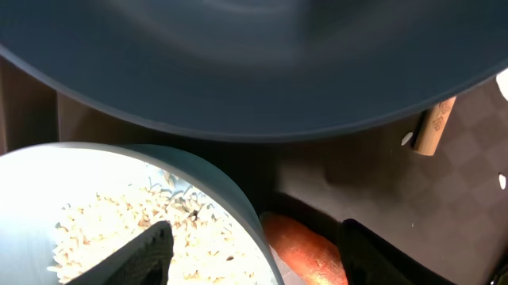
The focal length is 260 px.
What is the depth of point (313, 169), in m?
0.114
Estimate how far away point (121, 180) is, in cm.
10.9
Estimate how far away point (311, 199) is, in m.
0.117
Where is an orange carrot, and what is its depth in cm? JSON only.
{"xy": [305, 250], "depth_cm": 10.5}
